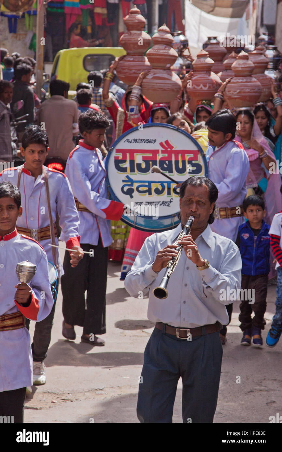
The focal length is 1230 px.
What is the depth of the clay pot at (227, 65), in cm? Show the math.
Edge pixels: (235, 53), (222, 82)
Real span ≈ 40.4 cm
Span in pixels = √((235 - 222)² + (82 - 53)²) = 32 px
Depth = focal length · real span / span in pixels = 1230 · 40.4 / 32 = 1552.9 cm
